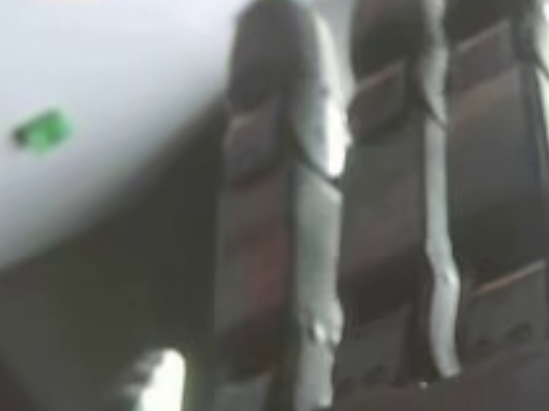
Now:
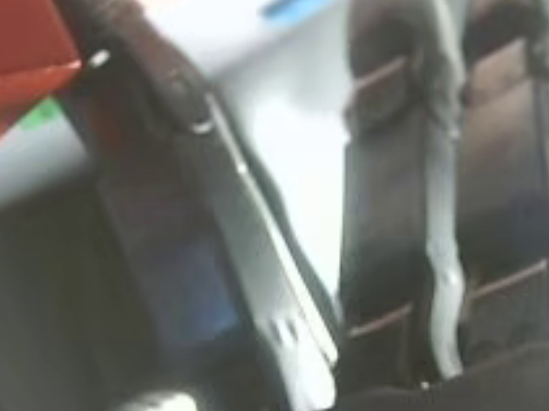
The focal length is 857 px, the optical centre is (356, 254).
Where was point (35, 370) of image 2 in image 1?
[90, 392]
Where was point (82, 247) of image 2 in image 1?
[124, 274]
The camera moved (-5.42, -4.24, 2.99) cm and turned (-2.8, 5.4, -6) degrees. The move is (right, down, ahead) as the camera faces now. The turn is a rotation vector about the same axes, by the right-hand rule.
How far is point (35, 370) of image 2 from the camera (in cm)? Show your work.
In image 1: (90, 392)
Lens distortion: small
Corrected for the turn = (90, 392) rotated by (2.8, -5.4, 6) degrees = (-11, 320)
Parallax in y = 320 - 370 = -50 px
Pixels from centre = 320 - 254 = 66 px
Depth = (focal length * move down - pixels from centre * move ahead) / parallax = (857 * (-4.24) - 66 * 2.99) / (-50) = (-3633.68 - 197.34) / (-50) = -3831.02 / (-50) = 76.6 cm
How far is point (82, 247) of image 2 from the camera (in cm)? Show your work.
In image 1: (124, 274)
Lens distortion: small
Corrected for the turn = (124, 274) rotated by (2.8, -5.4, 6) degrees = (36, 203)
Parallax in x = 36 - 82 = -46 px
Pixels from centre = 36 - 356 = -320 px
Depth = (focal length * move right - pixels from centre * move ahead) / parallax = (857 * (-5.42) - (-320) * 2.99) / (-46) = (-4644.94 - (-956.8)) / (-46) = -3688.14 / (-46) = 80.2 cm
